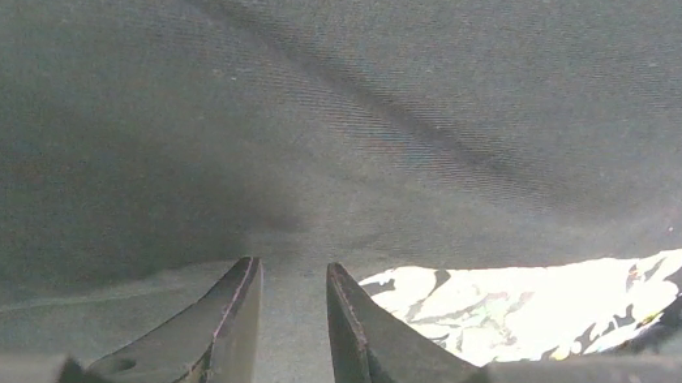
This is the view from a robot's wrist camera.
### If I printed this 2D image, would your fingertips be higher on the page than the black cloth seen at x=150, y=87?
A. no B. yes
A

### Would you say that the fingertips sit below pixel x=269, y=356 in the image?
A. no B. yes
A

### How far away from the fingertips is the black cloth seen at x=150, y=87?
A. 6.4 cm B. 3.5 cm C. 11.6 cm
A

